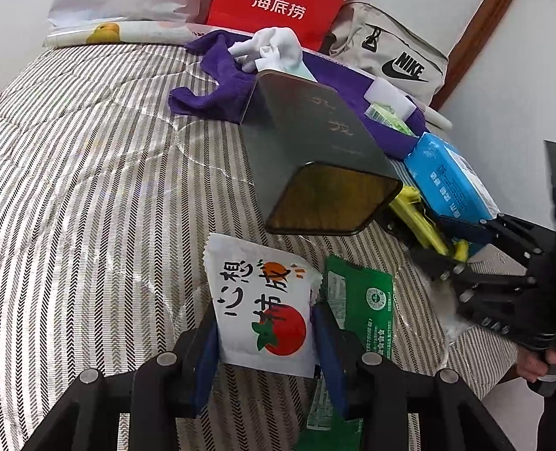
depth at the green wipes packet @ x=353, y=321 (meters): 0.152
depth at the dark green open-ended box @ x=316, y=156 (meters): 0.131
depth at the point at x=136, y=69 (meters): 0.243
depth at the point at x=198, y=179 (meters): 0.179
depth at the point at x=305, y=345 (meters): 0.102
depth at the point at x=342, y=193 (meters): 0.153
